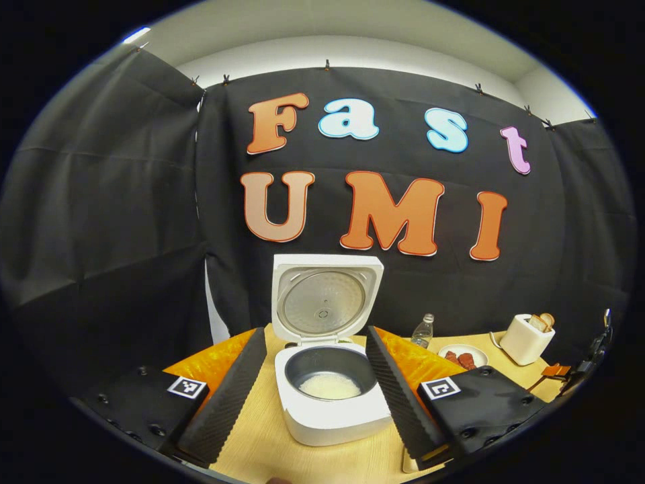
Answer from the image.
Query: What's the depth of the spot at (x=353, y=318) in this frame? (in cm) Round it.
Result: That's 48 cm.
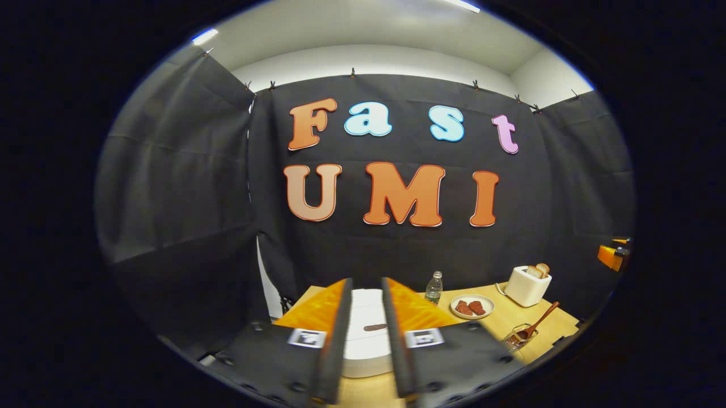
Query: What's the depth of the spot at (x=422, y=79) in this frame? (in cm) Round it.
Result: That's 75 cm.
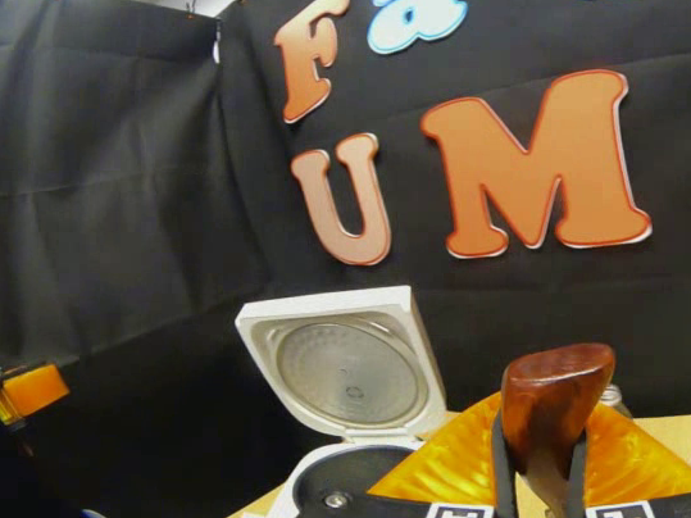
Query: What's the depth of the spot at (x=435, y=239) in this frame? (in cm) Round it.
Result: That's 76 cm.
